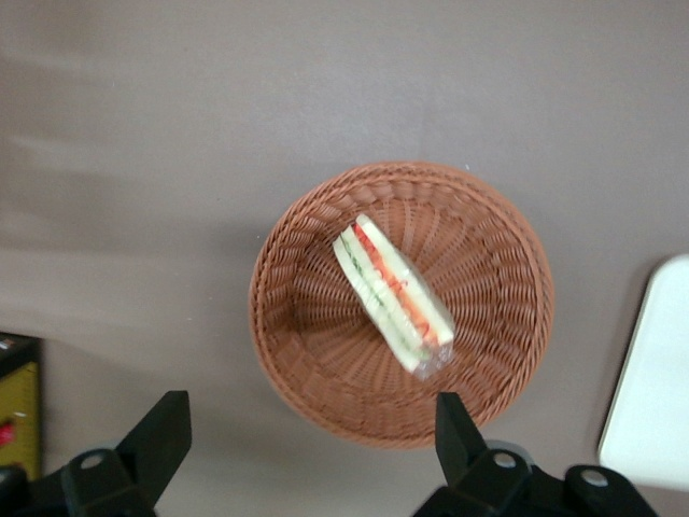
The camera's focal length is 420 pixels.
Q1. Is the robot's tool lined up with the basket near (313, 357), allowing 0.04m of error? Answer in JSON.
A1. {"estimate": false}

